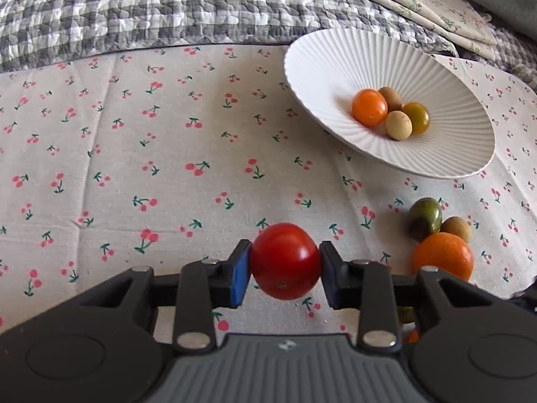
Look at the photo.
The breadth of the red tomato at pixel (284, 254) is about 3 cm.
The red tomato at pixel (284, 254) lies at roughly 13 cm from the camera.
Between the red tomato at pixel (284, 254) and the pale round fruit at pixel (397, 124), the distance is 18 cm.
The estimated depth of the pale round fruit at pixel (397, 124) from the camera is 26 cm.
